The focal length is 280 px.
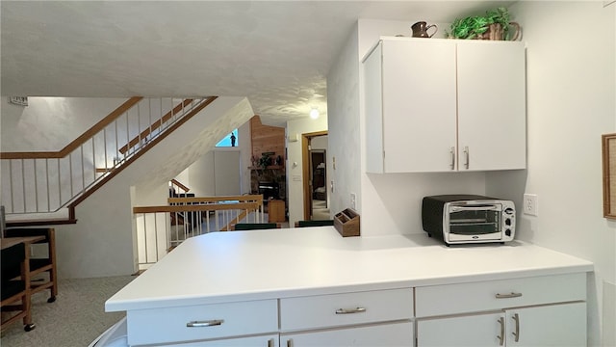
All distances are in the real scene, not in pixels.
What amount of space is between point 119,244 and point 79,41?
2678mm

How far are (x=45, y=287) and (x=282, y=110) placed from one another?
3.72 metres

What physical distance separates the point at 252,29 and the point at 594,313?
8.26ft

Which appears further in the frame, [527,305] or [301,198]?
[301,198]

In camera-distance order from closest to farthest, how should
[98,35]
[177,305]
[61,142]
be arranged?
[177,305]
[98,35]
[61,142]

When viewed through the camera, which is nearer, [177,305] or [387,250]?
[177,305]

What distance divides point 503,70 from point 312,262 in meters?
1.56

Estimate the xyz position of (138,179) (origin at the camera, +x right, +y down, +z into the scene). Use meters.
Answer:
(-2.32, 0.09, 3.80)

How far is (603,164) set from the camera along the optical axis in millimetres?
1273

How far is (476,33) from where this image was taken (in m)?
1.68

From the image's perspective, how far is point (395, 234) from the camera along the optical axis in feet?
6.38

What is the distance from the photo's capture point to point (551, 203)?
1.53m

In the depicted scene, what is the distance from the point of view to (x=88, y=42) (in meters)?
2.11

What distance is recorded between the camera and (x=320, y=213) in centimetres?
665

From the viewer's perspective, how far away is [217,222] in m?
4.36

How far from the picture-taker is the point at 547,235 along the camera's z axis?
157cm

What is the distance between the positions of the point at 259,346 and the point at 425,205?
4.33 feet

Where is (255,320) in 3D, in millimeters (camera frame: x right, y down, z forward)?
(-214, 598, 1131)

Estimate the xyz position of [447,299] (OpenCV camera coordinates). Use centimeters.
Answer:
(62, 56, 124)

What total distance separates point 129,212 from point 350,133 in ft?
10.8

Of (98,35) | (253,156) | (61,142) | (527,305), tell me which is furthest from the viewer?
(253,156)

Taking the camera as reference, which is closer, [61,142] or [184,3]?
[184,3]

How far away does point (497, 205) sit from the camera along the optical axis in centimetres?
163
